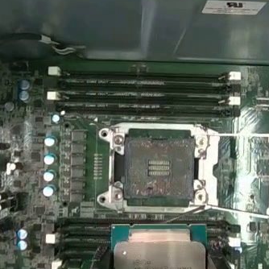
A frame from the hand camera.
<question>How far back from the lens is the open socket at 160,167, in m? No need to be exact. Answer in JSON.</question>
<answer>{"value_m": 0.27}</answer>
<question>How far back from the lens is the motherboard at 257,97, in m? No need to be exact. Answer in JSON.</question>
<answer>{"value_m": 0.28}</answer>
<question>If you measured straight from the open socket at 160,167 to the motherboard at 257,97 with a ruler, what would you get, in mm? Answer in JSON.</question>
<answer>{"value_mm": 105}</answer>
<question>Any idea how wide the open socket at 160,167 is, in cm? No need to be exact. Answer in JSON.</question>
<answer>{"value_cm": 9}</answer>
